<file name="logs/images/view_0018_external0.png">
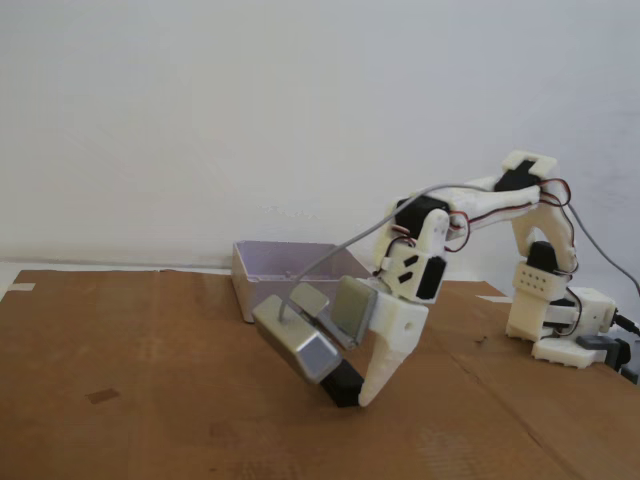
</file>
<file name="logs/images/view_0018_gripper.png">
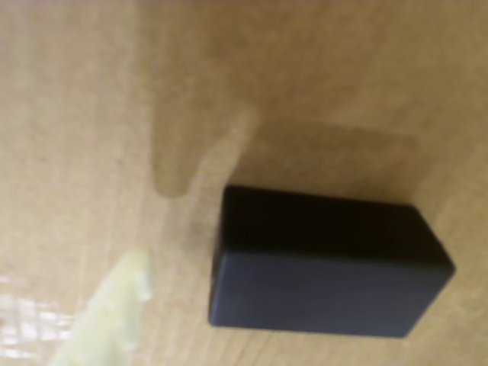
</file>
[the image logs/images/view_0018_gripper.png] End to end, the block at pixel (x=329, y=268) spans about 3.6 centimetres.
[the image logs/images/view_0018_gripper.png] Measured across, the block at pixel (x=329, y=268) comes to 2.2 centimetres.
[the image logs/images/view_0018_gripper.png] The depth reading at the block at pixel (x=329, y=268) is 9.5 centimetres.
